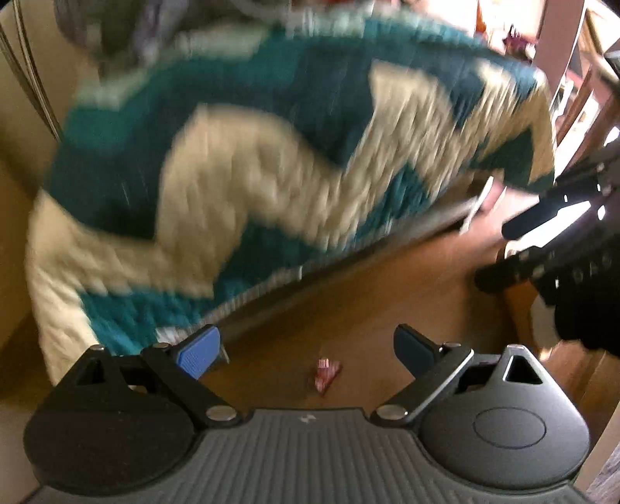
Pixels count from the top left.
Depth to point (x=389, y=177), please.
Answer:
I'd estimate 9.4 in.
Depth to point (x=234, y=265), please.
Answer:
I'd estimate 9.2 in.
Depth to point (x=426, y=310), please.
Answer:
I'd estimate 19.6 in.
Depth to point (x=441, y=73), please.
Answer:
I'd estimate 8.3 in.
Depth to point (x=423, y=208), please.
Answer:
I'd estimate 13.2 in.
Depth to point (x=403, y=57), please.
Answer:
I'd estimate 8.9 in.
